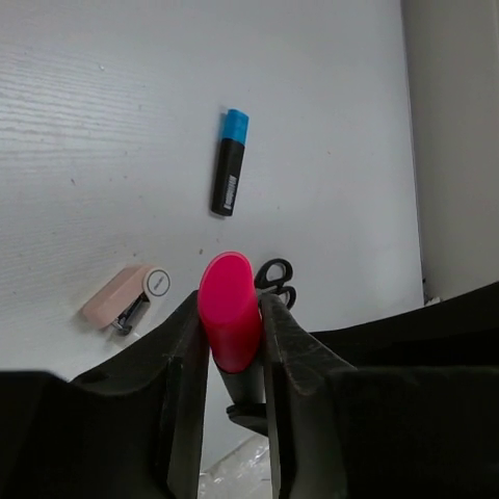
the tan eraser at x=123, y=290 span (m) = 0.060
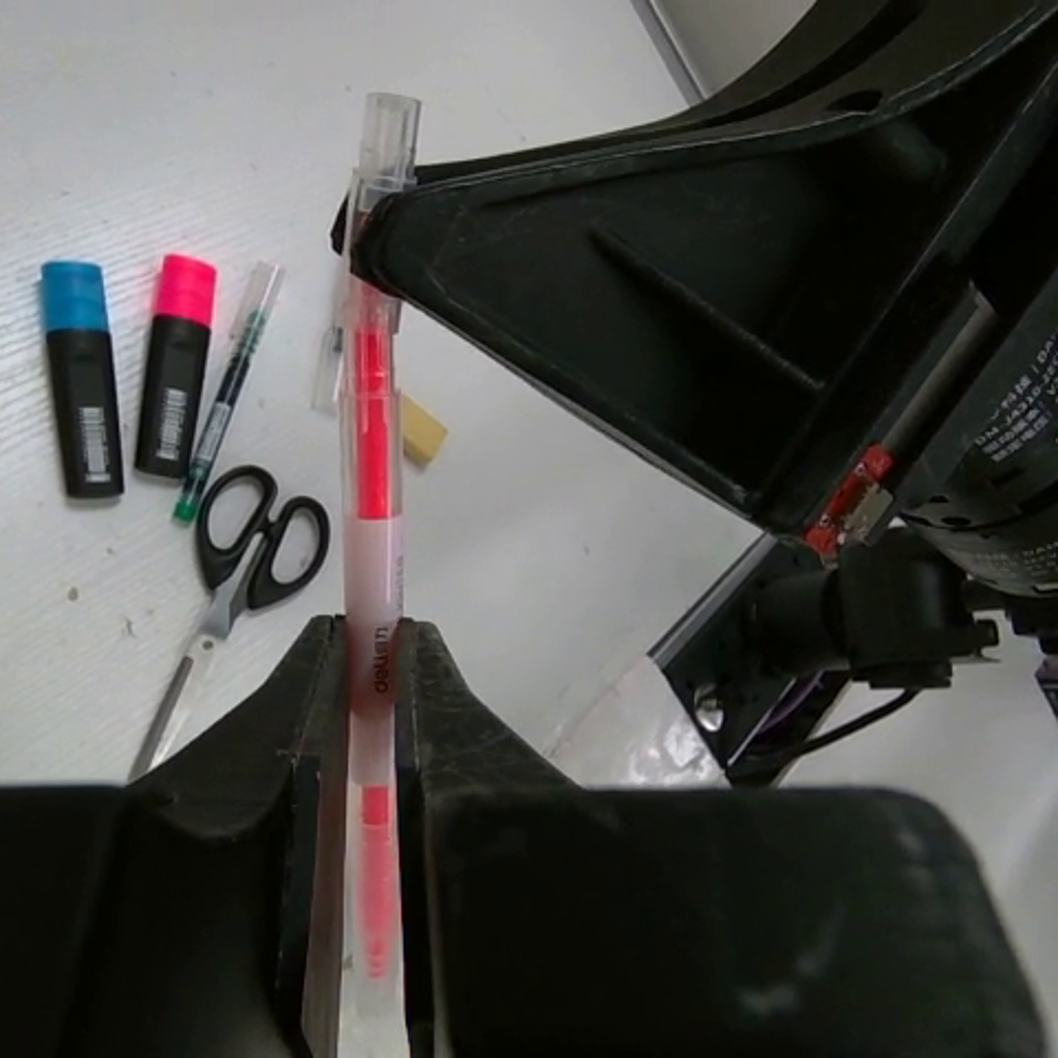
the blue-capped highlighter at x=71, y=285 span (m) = 0.105
